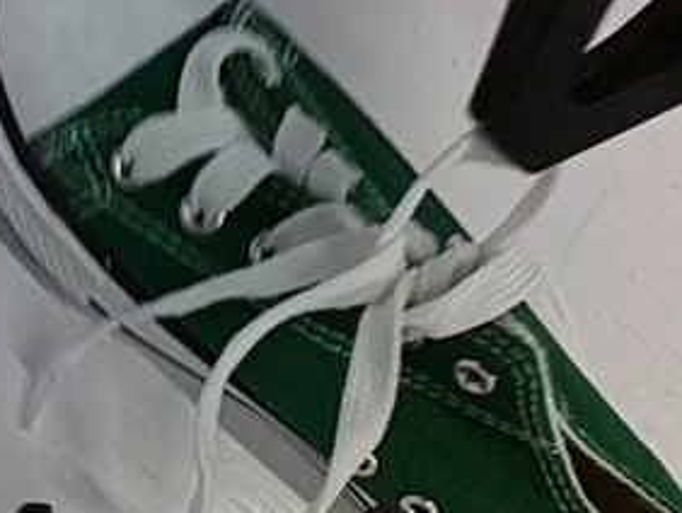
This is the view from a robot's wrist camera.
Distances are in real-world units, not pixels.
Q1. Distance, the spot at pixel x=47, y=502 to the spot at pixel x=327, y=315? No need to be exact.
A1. 8 cm.

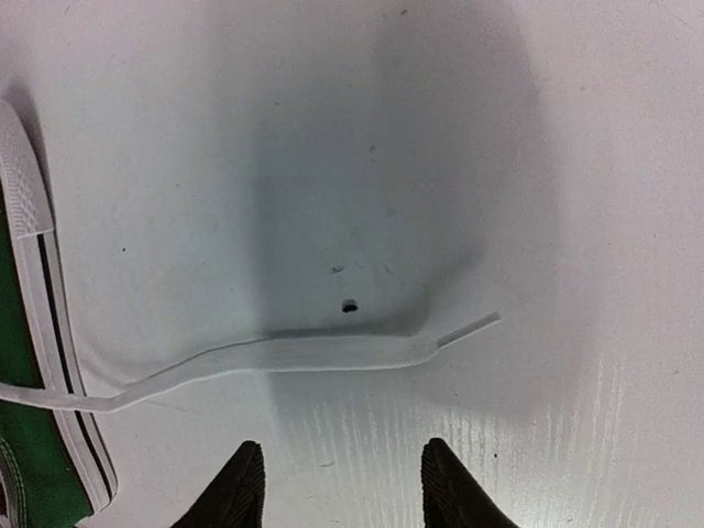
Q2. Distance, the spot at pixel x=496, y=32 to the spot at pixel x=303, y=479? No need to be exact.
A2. 17 cm.

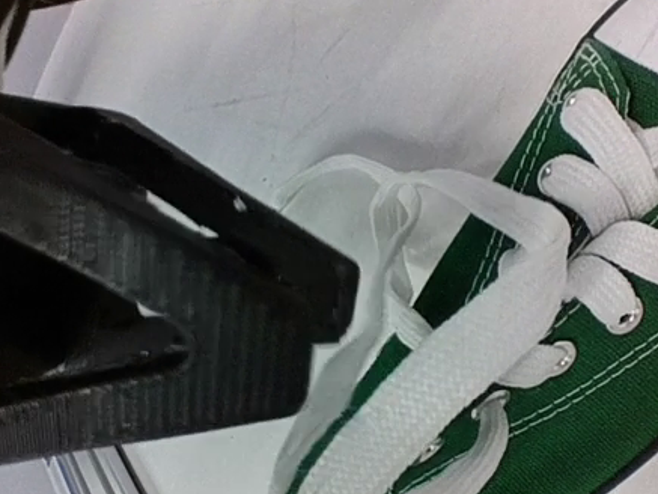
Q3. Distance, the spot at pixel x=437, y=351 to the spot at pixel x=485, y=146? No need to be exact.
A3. 11 cm.

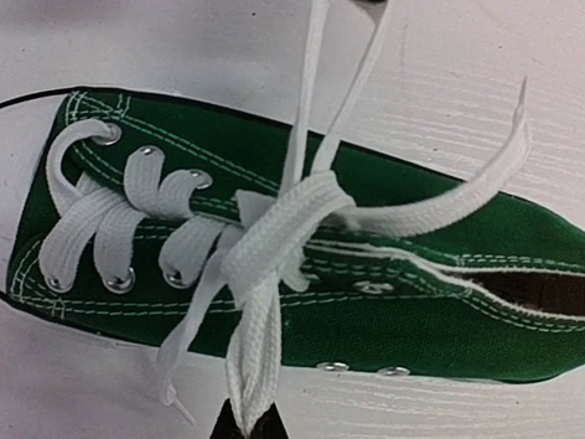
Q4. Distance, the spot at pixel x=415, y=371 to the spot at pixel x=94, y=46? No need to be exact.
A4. 18 cm.

